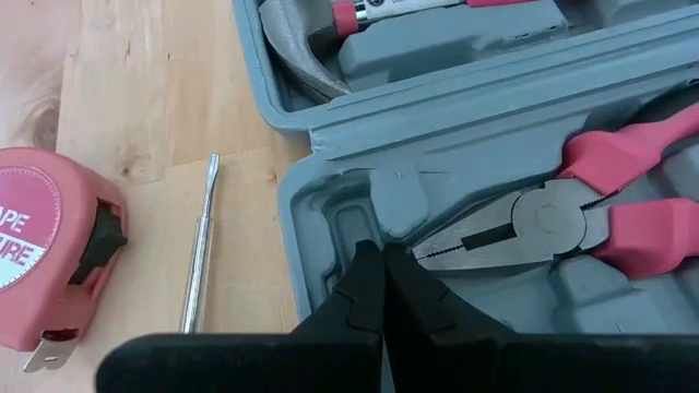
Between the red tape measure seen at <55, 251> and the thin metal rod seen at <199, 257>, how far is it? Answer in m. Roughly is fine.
0.04
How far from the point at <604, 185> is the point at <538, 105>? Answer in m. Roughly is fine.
0.03
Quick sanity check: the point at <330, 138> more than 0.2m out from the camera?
no
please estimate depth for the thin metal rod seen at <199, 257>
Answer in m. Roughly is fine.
0.12
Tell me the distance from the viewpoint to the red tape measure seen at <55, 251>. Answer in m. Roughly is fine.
0.10
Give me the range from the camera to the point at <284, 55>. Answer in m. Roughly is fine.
0.12
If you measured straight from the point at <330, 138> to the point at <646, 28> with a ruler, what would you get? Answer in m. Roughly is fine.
0.11
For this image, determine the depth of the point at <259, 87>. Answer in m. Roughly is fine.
0.11
